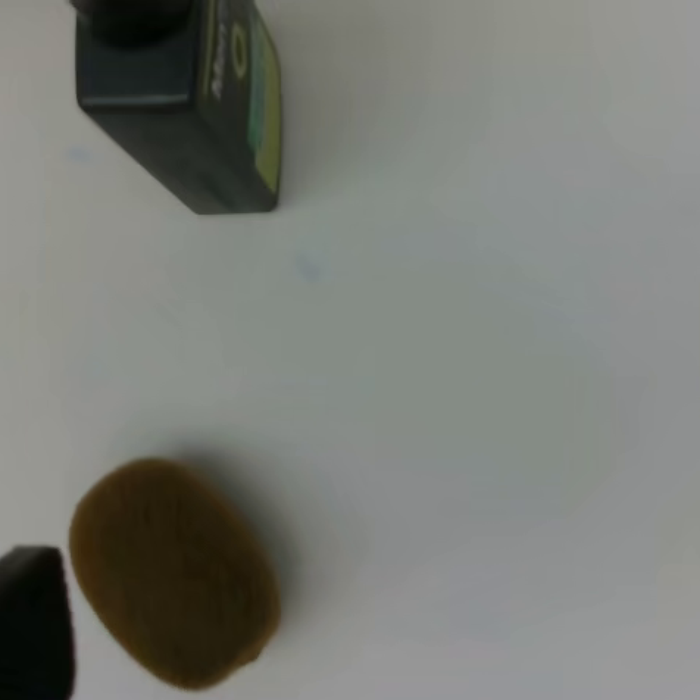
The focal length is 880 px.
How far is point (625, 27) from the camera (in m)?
0.345
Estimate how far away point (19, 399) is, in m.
0.349
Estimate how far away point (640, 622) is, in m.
0.313
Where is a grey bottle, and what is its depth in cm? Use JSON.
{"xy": [186, 103], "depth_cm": 23.5}
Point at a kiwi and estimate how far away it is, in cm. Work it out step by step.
Pixel: (177, 575)
Edges: (106, 475), (242, 665)
Span in pixels = sqrt((242 - 106)^2 + (665 - 475)^2) = 234 px
Physical span ≈ 8.0 cm
Distance = focal length * physical span / span in pixels = 880 * 8.0 / 234 = 30.1 cm
